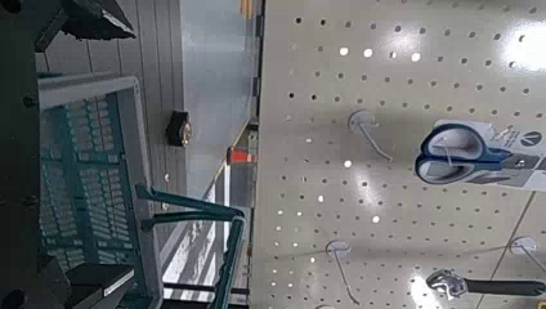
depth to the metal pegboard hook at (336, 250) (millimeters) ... 441
